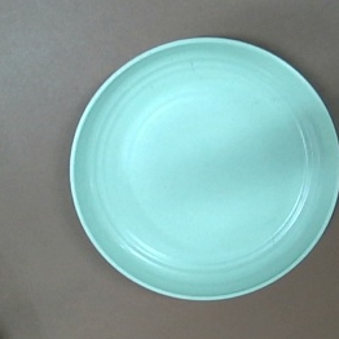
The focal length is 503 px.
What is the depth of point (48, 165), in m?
0.38
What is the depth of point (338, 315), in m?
0.44
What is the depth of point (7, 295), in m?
0.41
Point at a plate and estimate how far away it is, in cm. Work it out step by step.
Location: (206, 168)
Edges: (205, 38), (205, 300)
Apparent size = 300 - 38 = 262 px
True size ≈ 19.8 cm
Distance = focal length × true size / apparent size = 503 × 19.8 / 262 = 38.0 cm
